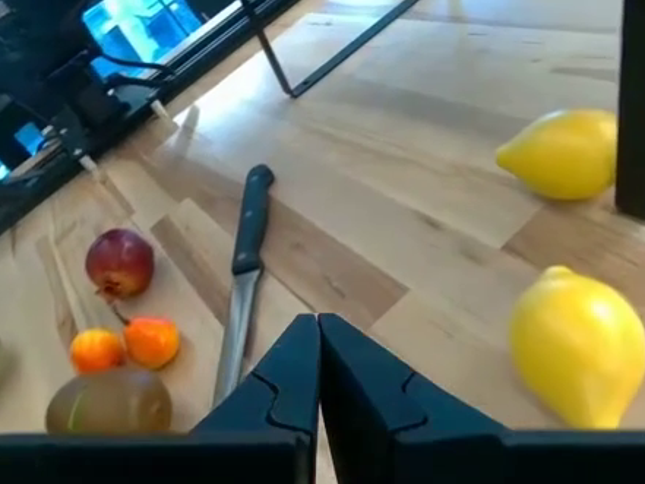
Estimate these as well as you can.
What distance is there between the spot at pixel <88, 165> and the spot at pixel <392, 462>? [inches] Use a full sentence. The distance from the spot at pixel <88, 165> to the spot at pixel <392, 462> is 22.3 in.
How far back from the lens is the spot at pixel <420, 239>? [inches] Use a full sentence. The distance between the lens and the spot at pixel <420, 239> is 10.7 in.
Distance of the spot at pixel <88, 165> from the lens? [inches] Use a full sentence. The spot at pixel <88, 165> sits 21.1 in from the camera.
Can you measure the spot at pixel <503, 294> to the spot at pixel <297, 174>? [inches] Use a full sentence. In the real scene, the spot at pixel <503, 294> and the spot at pixel <297, 174> are separated by 7.3 in, point to point.
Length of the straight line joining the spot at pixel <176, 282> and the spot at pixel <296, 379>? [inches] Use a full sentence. The spot at pixel <176, 282> and the spot at pixel <296, 379> sit about 11.1 in from each other.
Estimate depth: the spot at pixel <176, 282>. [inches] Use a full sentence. In this image, the depth of the spot at pixel <176, 282> is roughly 13.2 in.
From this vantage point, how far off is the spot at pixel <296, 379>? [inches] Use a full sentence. The spot at pixel <296, 379> sits 2.8 in from the camera.
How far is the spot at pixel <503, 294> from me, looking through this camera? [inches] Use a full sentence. Looking through the camera, the spot at pixel <503, 294> is about 9.1 in away.
